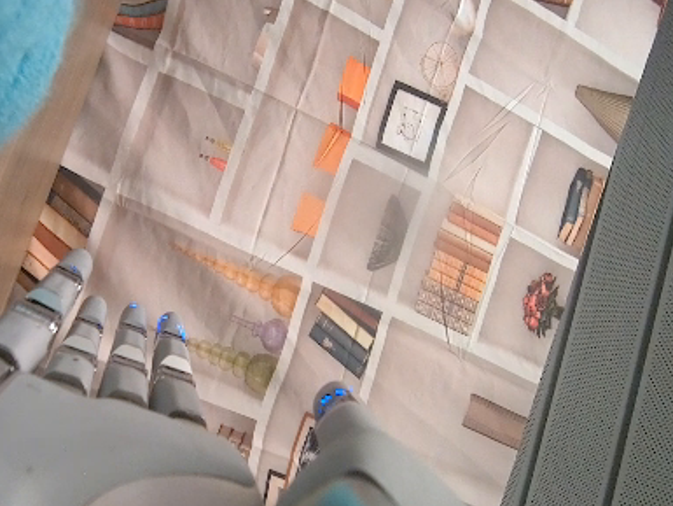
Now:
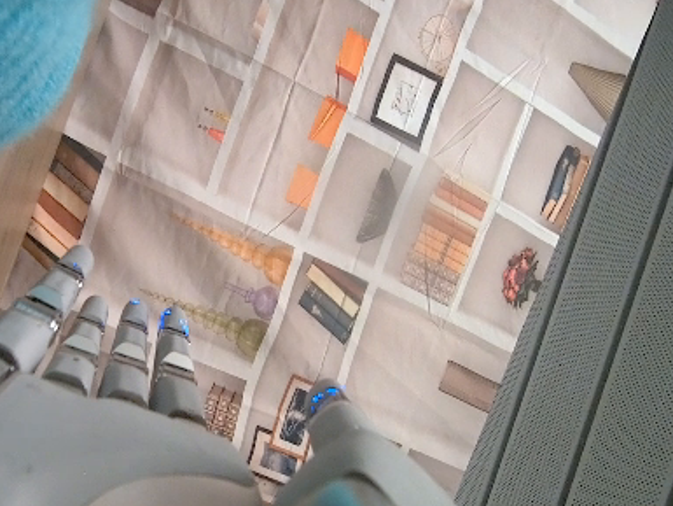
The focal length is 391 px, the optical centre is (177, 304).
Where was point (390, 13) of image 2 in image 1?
[390, 40]
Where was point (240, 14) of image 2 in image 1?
[239, 45]
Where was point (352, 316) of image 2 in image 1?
[366, 348]
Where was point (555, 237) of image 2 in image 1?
[574, 261]
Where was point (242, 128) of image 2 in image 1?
[244, 157]
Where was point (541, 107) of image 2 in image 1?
[550, 130]
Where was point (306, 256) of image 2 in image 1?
[315, 286]
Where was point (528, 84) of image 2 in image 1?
[535, 108]
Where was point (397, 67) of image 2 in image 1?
[400, 93]
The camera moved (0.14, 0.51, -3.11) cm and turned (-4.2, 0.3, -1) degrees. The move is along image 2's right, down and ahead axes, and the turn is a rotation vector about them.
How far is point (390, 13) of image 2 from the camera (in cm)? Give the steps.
In image 1: (390, 40)
Lens distortion: small, but non-square pixels can throw off triangulation
Depth ≈ 58.4 cm
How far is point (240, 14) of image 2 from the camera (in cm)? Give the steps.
In image 1: (239, 45)
Lens distortion: small, but non-square pixels can throw off triangulation
Depth ≈ 55.3 cm
